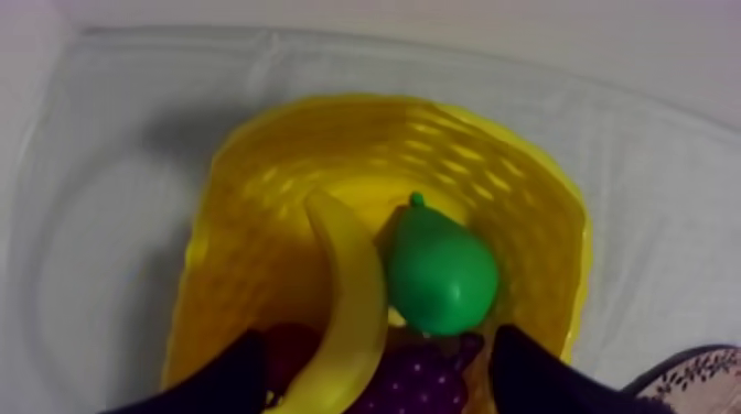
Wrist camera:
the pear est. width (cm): 6.5
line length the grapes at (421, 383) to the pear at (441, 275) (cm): 5.8
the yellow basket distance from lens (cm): 19.6
